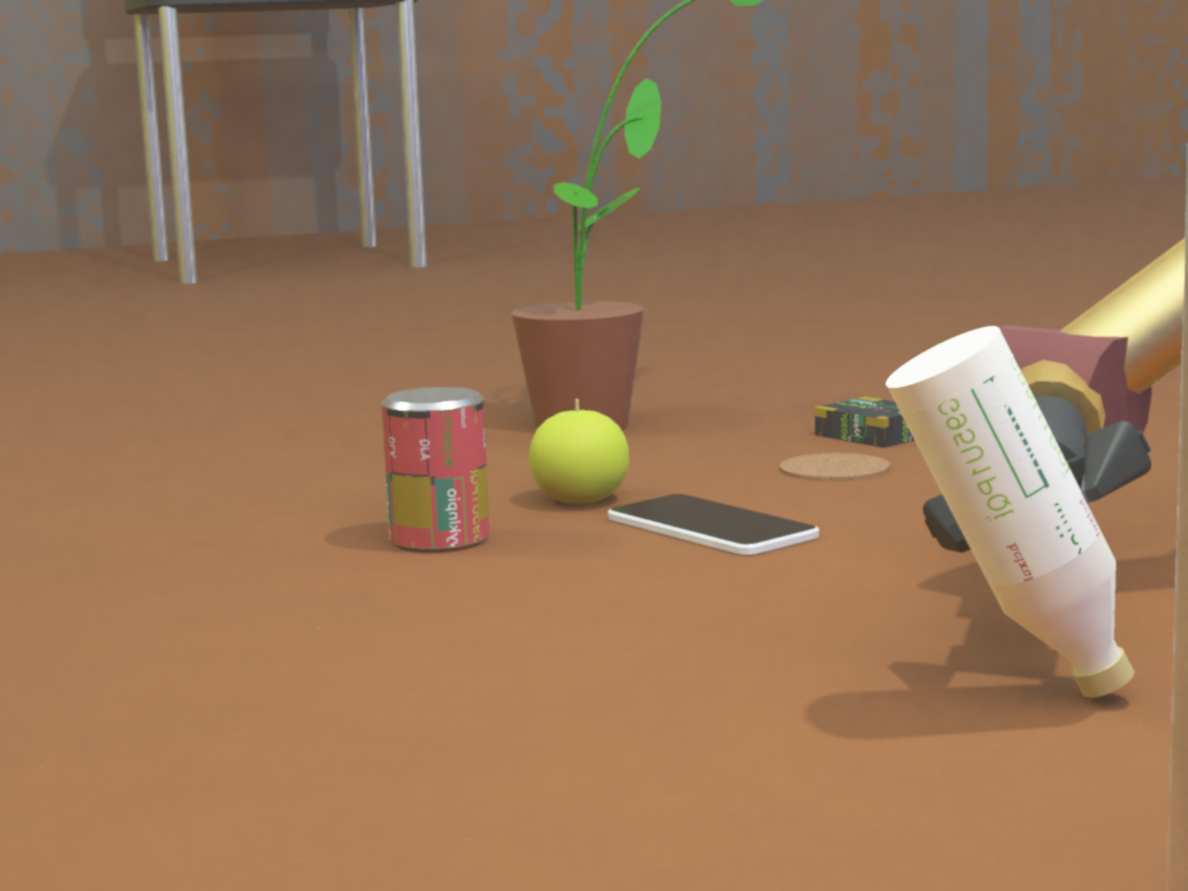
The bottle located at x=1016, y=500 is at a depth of 99 cm.
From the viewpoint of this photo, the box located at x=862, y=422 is 171 cm away.
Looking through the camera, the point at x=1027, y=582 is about 101 cm away.
